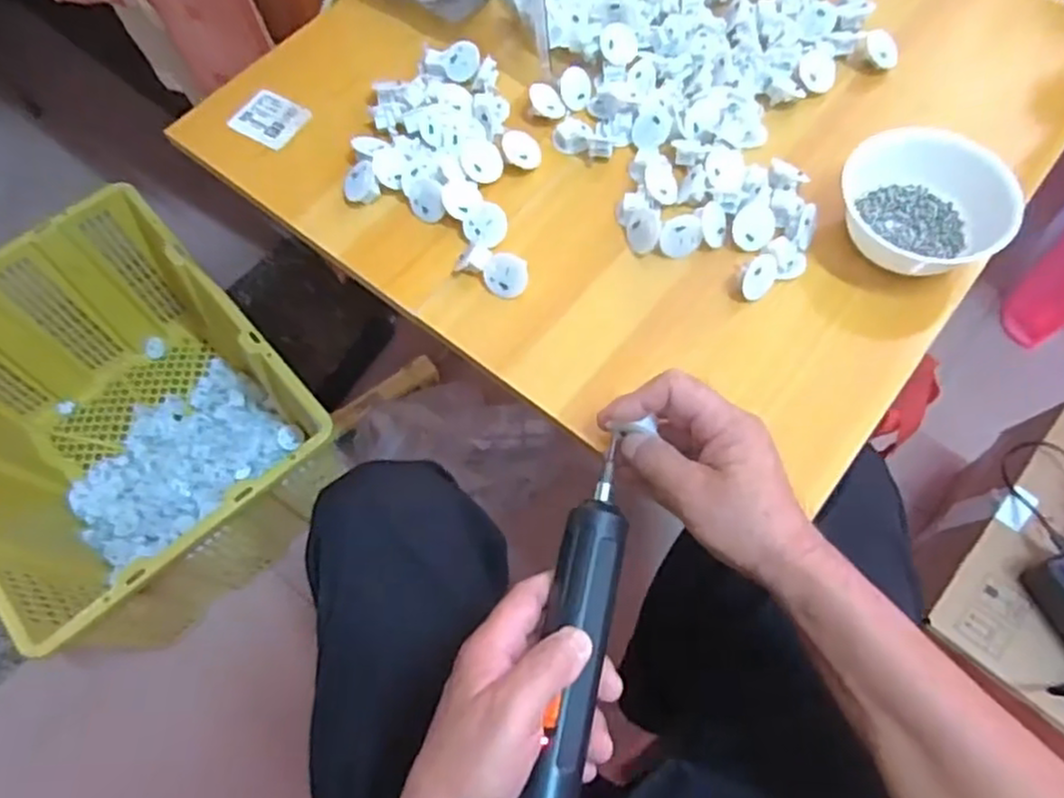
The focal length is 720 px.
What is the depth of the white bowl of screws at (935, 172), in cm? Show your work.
Edges: (843, 201), (1025, 201)
Real size ≈ 13.1 cm
Size in the image = 1025 − 843 = 182 px
Distance from the camera = focal length × real size ÷ size in the image = 720 × 13.1 ÷ 182 = 51.8 cm
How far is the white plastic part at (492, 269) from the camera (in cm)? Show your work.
Edges: (462, 253), (527, 286)
Real size ≈ 5.3 cm
Size in the image = √((527 − 462)² + (286 − 253)²) = 73 px
Distance from the camera = focal length × real size ÷ size in the image = 720 × 5.3 ÷ 73 = 52.3 cm
